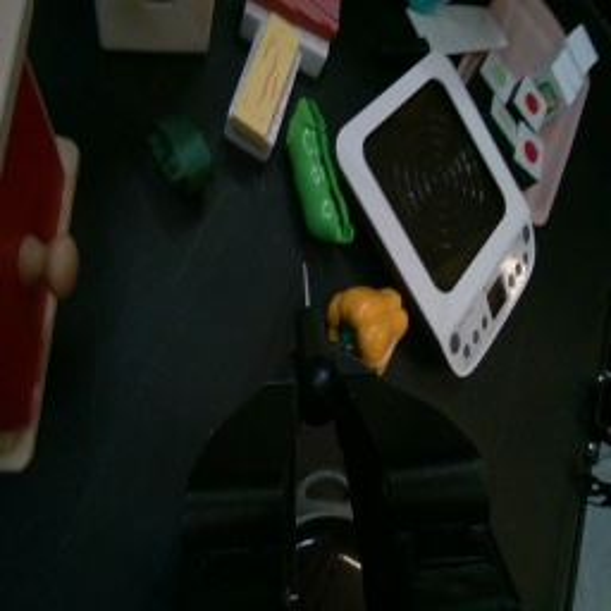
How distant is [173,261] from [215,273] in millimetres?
26

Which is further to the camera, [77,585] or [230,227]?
[230,227]

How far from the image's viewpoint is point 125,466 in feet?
0.673

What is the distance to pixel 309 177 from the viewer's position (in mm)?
248

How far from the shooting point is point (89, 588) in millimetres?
192

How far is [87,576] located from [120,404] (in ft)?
0.219

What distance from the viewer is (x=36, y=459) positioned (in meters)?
0.192

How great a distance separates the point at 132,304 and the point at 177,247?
0.037 m

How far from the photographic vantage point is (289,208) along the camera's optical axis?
10.29 inches

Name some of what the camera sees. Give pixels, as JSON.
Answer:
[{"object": "white scale", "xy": [442, 192]}, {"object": "green pepper", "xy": [318, 168]}]

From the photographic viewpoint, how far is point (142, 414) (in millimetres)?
212

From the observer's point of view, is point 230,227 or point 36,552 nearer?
point 36,552

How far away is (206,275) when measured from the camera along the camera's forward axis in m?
0.236

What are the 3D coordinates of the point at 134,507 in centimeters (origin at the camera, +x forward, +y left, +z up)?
(20.4, 9.4, -8.2)

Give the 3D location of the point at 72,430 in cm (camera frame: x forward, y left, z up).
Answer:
(19.9, 12.6, -4.9)

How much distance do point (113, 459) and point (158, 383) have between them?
1.50 inches

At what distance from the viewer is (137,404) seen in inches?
8.34
